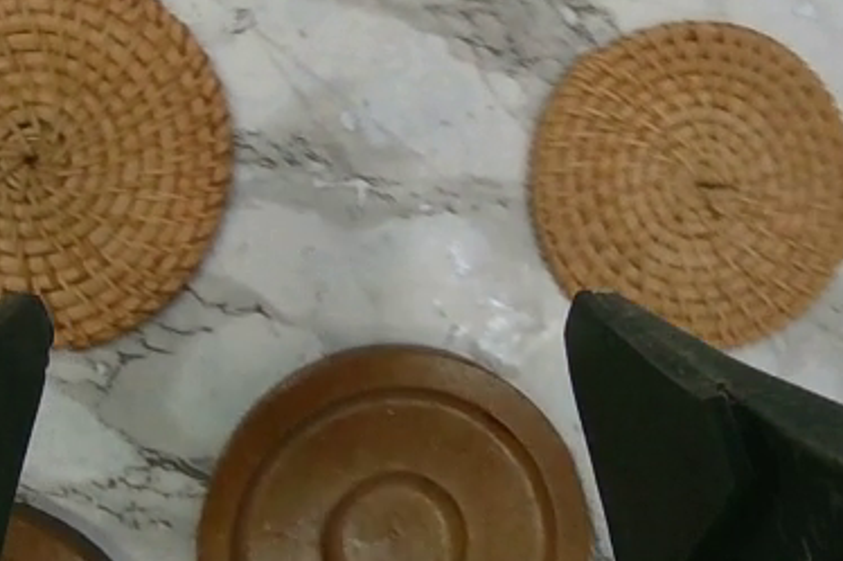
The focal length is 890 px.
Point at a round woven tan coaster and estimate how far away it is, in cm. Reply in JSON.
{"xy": [34, 129], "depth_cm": 24.2}
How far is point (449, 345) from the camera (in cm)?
25.5
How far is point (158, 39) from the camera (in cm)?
24.4
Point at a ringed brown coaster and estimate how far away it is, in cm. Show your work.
Location: (395, 535)
Opposite edges: (199, 541), (591, 541)
Apparent size = 591 - 199 = 392 px
Physical size ≈ 10.9 cm
Depth = focal length * physical size / apparent size = 890 * 10.9 / 392 = 24.7 cm
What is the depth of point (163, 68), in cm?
24.4
